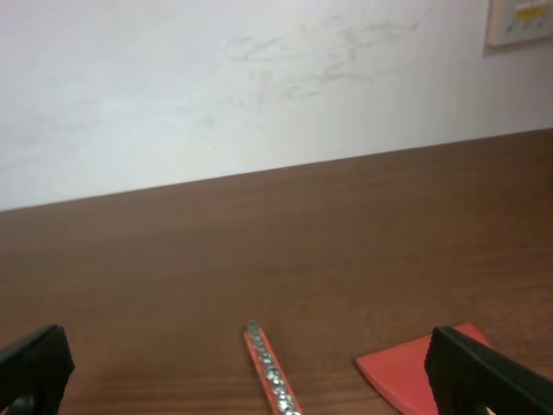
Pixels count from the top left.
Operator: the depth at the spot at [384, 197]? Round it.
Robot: 51 centimetres
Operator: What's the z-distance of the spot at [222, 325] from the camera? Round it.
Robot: 34 centimetres
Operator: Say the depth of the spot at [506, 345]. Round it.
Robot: 30 centimetres
